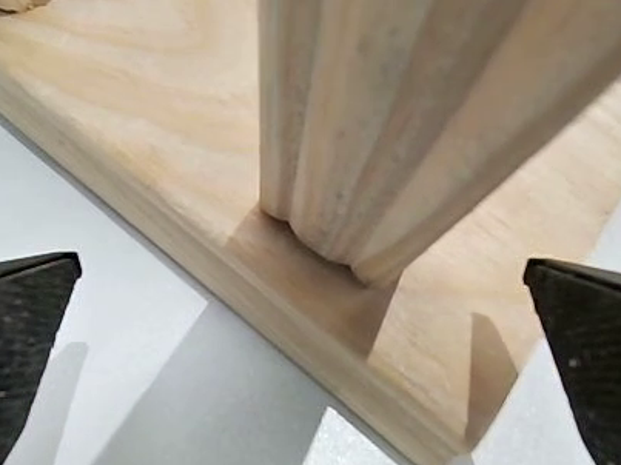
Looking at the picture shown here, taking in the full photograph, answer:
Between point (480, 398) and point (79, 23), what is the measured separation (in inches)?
5.63

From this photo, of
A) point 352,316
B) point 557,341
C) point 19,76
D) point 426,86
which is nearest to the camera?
point 426,86

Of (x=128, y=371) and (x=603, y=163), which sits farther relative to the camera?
(x=603, y=163)

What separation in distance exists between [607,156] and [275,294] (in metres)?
0.124

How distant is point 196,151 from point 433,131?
8.4 centimetres

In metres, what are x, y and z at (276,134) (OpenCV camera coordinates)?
(-0.006, -0.016, 0.079)

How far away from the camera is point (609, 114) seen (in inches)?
6.73

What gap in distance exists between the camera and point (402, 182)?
7.3 centimetres

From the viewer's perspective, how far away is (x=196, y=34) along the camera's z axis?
0.137 m

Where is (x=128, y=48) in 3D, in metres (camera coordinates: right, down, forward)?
(-0.049, -0.050, 0.129)

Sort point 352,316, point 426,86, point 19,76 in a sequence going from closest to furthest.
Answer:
1. point 426,86
2. point 352,316
3. point 19,76

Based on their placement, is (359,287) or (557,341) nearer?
(557,341)

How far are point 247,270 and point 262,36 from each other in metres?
0.056

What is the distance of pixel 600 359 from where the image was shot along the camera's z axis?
74mm

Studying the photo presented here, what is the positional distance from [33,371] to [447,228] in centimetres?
7.6

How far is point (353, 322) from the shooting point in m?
0.108

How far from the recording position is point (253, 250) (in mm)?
114

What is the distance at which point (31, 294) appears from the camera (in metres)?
0.080

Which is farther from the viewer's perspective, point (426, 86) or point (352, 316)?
point (352, 316)

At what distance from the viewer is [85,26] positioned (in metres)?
0.133

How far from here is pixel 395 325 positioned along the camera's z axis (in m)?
0.107

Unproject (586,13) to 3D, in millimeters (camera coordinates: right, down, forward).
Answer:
(26, -21, 46)

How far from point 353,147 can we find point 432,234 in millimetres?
22
